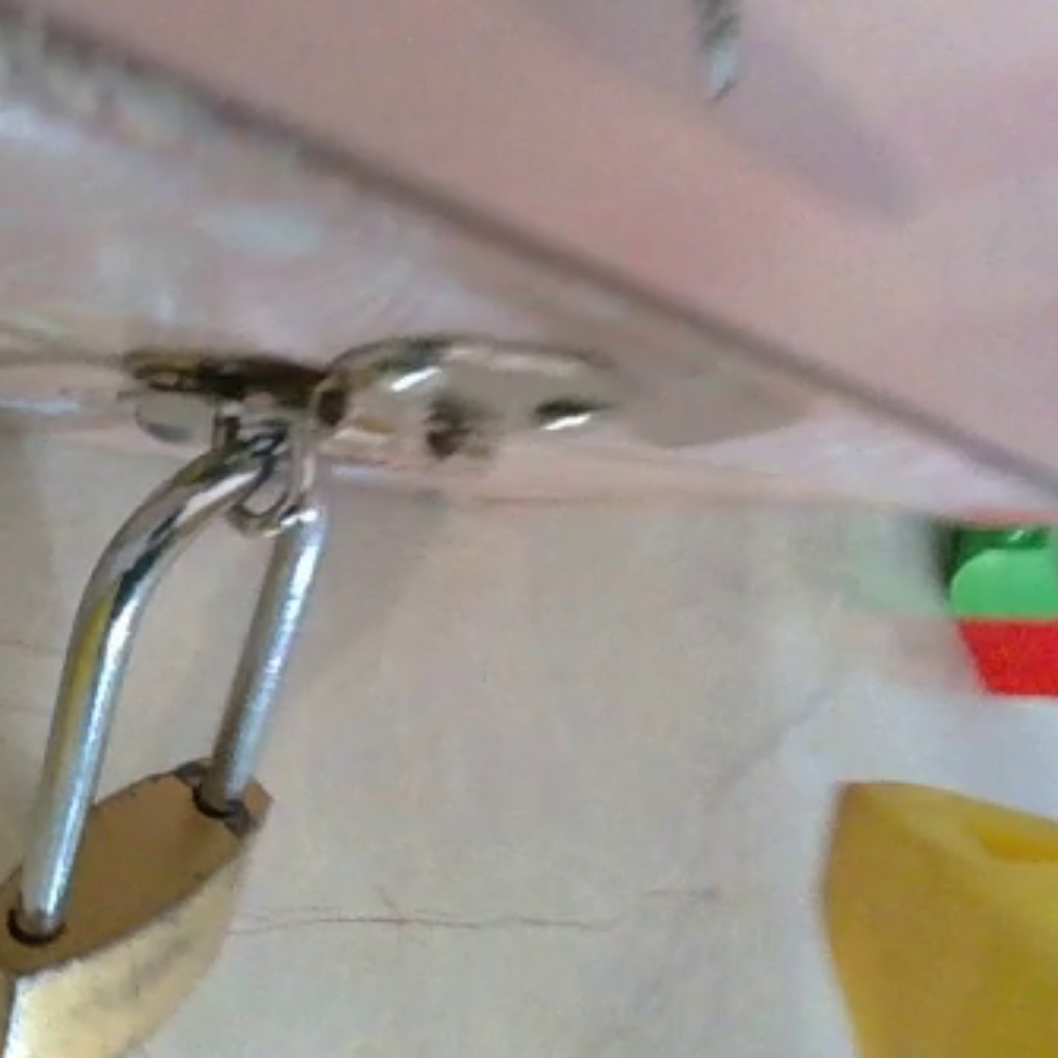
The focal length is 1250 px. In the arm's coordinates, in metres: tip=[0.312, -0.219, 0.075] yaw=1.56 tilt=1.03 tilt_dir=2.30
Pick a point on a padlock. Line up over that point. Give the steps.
Padlock: at (108, 949)
Going straight down, the gripper lands at: (113, 811)
Offset right in the picture: about -0.003 m
Offset up in the picture: about -0.010 m
Picture right, in the arm's axes = (cos(yaw), sin(yaw)) = (cos(1.56), sin(1.56)) = (0.011, 1.000)
Picture up, in the arm's axes = (-sin(yaw), cos(yaw)) = (-1.000, 0.011)
Move = offset right * picture right + offset up * picture up = -0.003 * (0.011, 1.000) + (-0.010) * (-1.000, 0.011) = (0.010, -0.003) m
Goal = tip + move = (0.312, -0.219) + (0.010, -0.003) = (0.322, -0.222) m
Length of the move = sqrt(0.010^2 + (-0.003)^2) = 0.010 m
Lined up before the move (within 0.02 m)? 0.010 < 0.02, so yes
